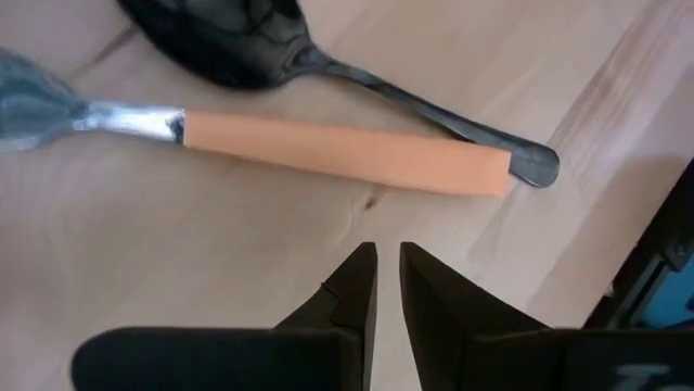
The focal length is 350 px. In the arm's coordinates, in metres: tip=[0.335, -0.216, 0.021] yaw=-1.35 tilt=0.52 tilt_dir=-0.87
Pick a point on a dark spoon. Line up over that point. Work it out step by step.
Dark spoon: at (324, 65)
Spot straight below the gripper: (351, 244)
Error right in the picture ≈ -0.012 m
Error up in the picture ≈ 0.061 m
Picture right, in the arm's axes = (cos(yaw), sin(yaw)) = (cos(-1.35), sin(-1.35)) = (0.219, -0.976)
Picture up, in the arm's axes = (-sin(yaw), cos(yaw)) = (0.976, 0.219)
Move = error right × picture right + error up × picture up = -0.012 × (0.219, -0.976) + 0.061 × (0.976, 0.219) = (0.057, 0.025) m
Goal = tip + move = (0.335, -0.216) + (0.057, 0.025) = (0.392, -0.191) m
Length of the move = √(0.057² + 0.025²) = 0.062 m
Already lined up (within 0.02 m)? 0.062 ≥ 0.02, so no
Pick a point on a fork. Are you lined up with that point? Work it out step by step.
Fork: at (324, 149)
Spot straight below the gripper: (351, 244)
Error right in the picture ≈ -0.015 m
Error up in the picture ≈ 0.034 m
Picture right, in the arm's axes = (cos(yaw), sin(yaw)) = (cos(-1.35), sin(-1.35)) = (0.219, -0.976)
Picture up, in the arm's axes = (-sin(yaw), cos(yaw)) = (0.976, 0.219)
Move = error right × picture right + error up × picture up = -0.015 × (0.219, -0.976) + 0.034 × (0.976, 0.219) = (0.030, 0.022) m
Goal = tip + move = (0.335, -0.216) + (0.030, 0.022) = (0.365, -0.194) m
Length of the move = √(0.030² + 0.022²) = 0.037 m
Lined up (within 0.02 m)? 0.037 ≥ 0.02, so no
